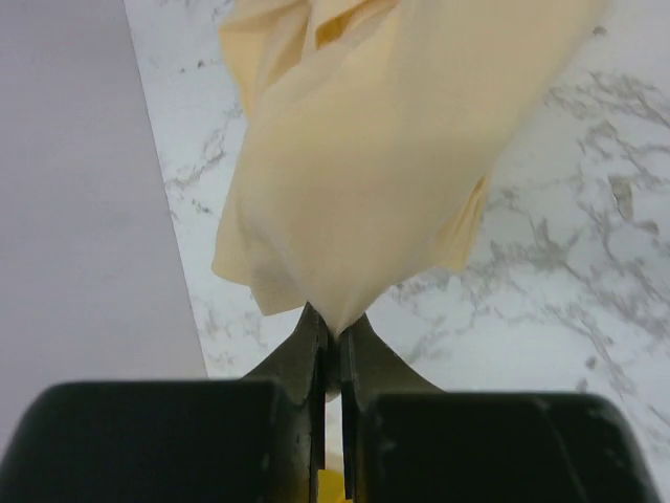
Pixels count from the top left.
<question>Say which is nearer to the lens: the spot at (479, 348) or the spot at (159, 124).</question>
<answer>spot at (479, 348)</answer>
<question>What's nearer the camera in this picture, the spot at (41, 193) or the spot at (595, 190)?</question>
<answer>spot at (595, 190)</answer>
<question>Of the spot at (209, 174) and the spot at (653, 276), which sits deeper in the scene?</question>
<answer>spot at (209, 174)</answer>
